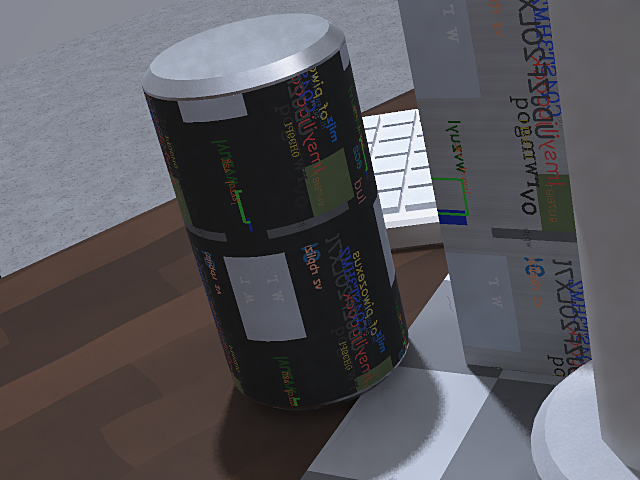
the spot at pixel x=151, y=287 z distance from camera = 479 millimetres
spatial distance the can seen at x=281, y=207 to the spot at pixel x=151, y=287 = 167 millimetres
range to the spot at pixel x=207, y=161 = 324 millimetres
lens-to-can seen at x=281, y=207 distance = 328 millimetres
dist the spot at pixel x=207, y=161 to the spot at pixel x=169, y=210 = 231 millimetres
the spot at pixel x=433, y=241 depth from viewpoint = 453 millimetres
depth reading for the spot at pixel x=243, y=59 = 323 millimetres
